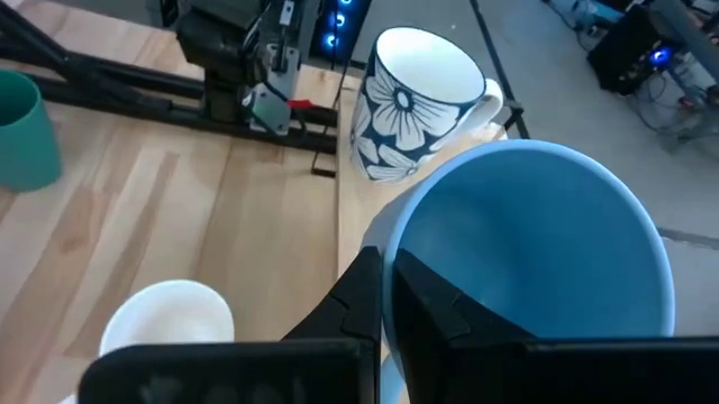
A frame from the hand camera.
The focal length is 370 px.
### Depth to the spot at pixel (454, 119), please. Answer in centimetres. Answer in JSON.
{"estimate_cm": 24.7}

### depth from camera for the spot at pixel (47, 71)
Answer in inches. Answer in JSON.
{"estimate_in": 17.7}

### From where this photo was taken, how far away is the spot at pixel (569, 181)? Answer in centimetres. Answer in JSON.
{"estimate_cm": 12.3}

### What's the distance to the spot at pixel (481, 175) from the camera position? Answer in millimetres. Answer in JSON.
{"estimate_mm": 134}

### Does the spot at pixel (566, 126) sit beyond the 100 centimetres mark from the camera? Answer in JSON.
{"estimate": true}

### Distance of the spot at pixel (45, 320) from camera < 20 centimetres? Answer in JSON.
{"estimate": false}

